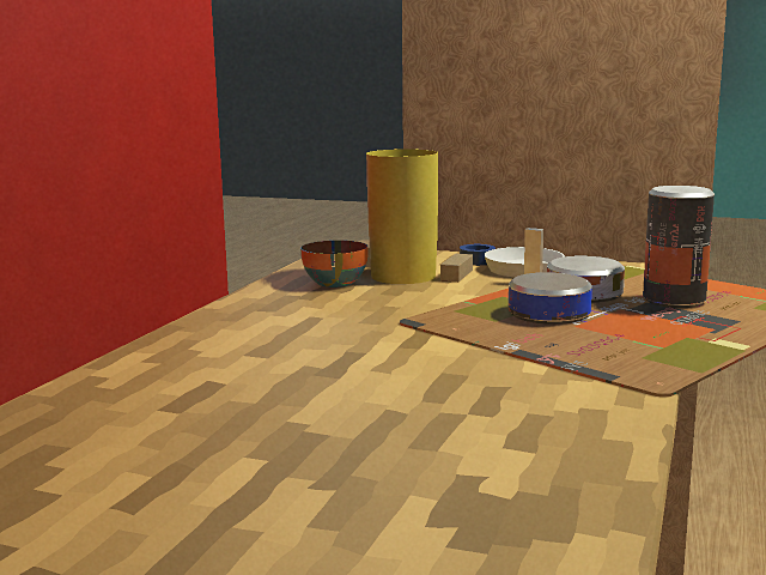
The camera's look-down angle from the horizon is 14 degrees.
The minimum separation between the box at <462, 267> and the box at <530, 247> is 0.07 m.
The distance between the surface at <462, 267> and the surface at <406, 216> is 0.10 m.
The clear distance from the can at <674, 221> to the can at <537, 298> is 0.07 m.
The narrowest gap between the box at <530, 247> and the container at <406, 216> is 0.11 m.
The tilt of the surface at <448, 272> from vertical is 0 degrees.
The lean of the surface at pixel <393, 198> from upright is 1 degree.
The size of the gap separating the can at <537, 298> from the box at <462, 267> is 0.13 m.
